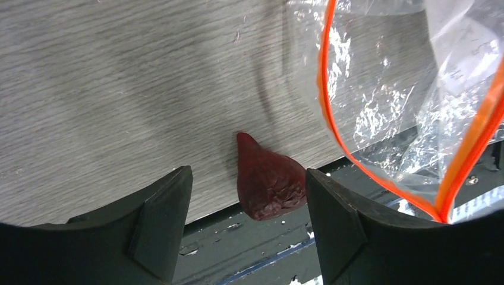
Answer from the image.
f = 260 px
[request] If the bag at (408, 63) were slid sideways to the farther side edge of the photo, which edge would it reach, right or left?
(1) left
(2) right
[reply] (1)
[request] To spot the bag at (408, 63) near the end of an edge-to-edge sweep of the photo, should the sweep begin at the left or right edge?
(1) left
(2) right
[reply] (1)
